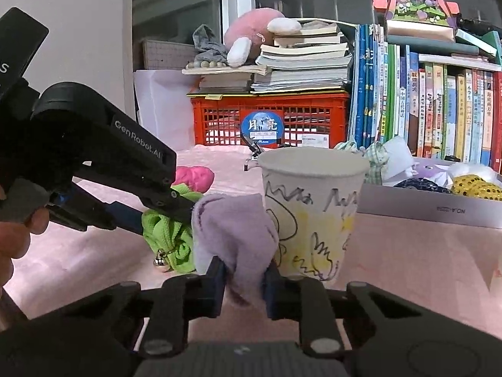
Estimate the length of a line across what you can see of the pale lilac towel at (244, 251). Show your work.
Actual span ~ 4.0 cm
Edge pixels: (193, 252), (275, 251)
Span in the image = sqrt((275 - 193)**2 + (252 - 251)**2) = 82 px
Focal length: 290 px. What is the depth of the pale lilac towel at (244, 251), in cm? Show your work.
Distance = focal length * actual span / span in the image = 290 * 4.0 / 82 = 14.1 cm
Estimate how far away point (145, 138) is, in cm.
14.7
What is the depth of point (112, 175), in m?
0.153
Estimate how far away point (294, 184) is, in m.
0.162
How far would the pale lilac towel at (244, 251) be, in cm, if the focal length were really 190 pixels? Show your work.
Distance = focal length * actual span / span in the image = 190 * 4.0 / 82 = 9.3 cm
